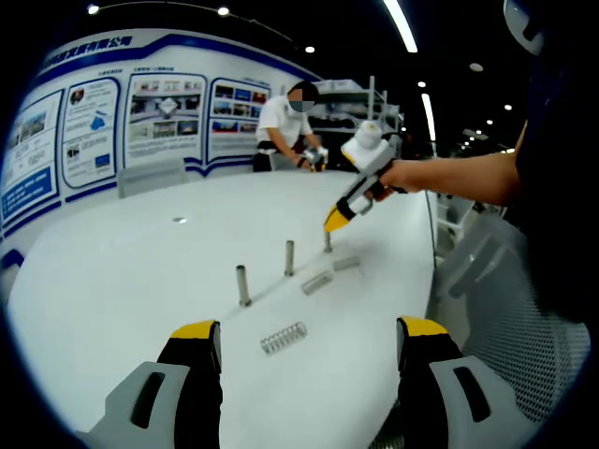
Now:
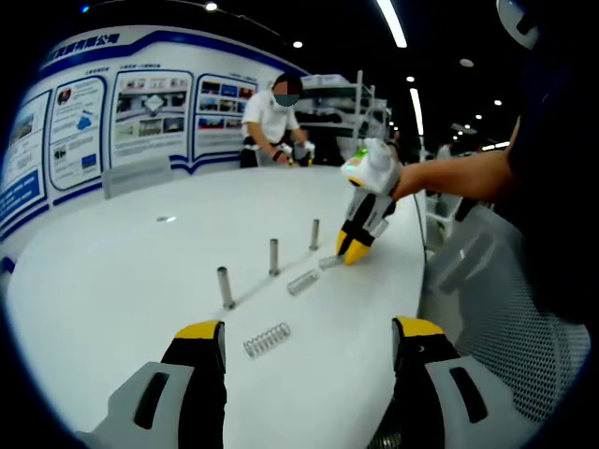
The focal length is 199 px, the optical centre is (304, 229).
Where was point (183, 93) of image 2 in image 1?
[197, 96]
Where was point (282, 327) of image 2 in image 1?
[298, 326]
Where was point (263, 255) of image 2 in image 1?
[278, 256]
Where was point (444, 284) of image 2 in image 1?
[453, 288]
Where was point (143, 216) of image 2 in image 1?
[158, 216]
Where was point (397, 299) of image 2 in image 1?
[407, 302]
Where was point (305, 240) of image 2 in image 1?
[319, 243]
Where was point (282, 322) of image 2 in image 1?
[298, 321]
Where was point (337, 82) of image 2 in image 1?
[349, 88]
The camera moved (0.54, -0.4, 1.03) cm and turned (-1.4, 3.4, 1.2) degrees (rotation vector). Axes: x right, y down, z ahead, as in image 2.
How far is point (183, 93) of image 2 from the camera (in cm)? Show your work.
In image 1: (197, 96)
Lens distortion: too large to triangulate
Estimated depth ≈ 147.3 cm
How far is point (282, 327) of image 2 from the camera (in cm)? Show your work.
In image 1: (298, 326)
Lens distortion: too large to triangulate
Estimated depth ≈ 20.3 cm
